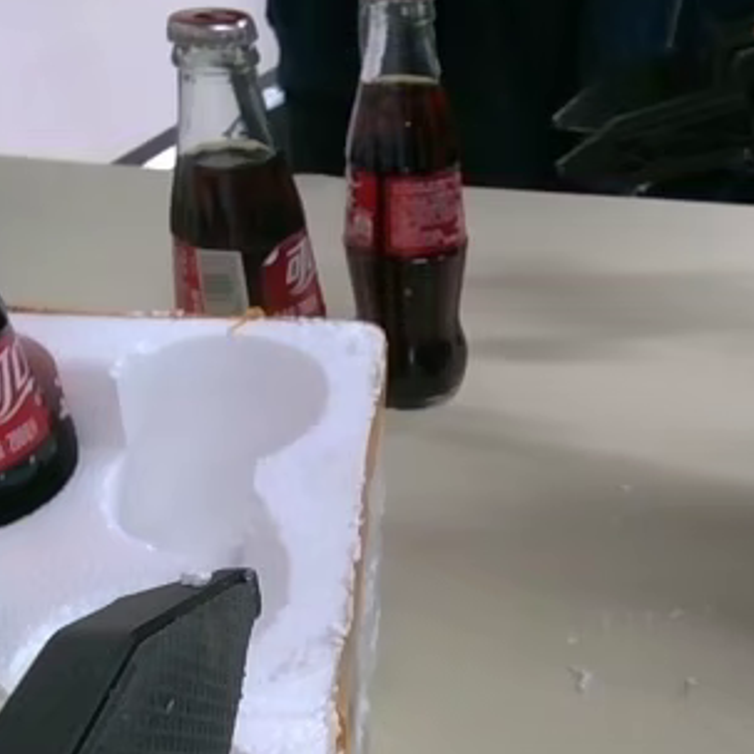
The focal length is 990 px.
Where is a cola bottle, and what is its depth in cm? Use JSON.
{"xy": [401, 158], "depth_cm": 39.8}
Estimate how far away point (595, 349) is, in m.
0.508
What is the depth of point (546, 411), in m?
0.459
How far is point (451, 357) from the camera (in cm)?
45.1
